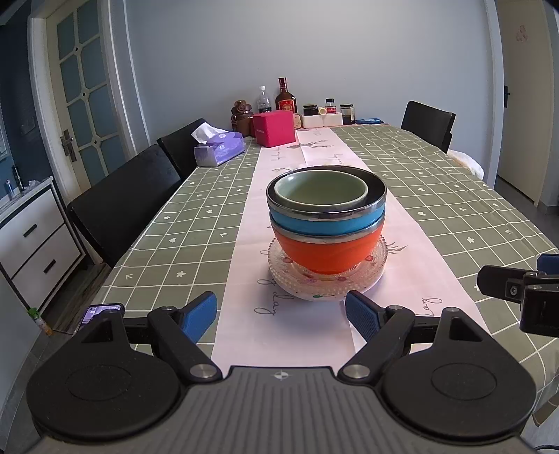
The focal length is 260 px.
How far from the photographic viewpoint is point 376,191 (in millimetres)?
245

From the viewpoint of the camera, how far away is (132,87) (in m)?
1.074

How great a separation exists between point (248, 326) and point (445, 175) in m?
0.575

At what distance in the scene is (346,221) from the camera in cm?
22.4

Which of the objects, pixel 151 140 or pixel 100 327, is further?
pixel 151 140

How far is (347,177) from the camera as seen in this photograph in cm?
28.7

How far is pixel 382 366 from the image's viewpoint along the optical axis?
0.062m

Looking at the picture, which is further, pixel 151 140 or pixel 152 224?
pixel 151 140

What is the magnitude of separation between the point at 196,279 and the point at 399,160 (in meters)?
0.598

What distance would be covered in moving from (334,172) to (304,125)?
0.927 m

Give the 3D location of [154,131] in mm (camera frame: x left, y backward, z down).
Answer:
(686, -1228, -556)

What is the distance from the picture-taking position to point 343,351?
0.739 ft

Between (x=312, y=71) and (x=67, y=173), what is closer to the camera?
(x=312, y=71)

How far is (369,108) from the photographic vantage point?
1.150 m

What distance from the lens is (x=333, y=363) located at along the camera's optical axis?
21.6 cm

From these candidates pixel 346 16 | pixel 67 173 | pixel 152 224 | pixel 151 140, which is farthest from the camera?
pixel 67 173

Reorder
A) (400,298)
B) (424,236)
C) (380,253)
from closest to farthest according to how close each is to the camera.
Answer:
(400,298) → (380,253) → (424,236)

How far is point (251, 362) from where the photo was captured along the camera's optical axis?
22.8 centimetres

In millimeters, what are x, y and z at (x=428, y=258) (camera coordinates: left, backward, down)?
(-200, -312, 35)

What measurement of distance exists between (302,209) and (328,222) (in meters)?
0.026

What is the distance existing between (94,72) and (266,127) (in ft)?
4.319

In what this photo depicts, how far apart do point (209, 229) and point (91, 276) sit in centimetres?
175.0

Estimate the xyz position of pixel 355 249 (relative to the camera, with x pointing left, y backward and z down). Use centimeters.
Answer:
(-7.3, -24.5, 1.6)
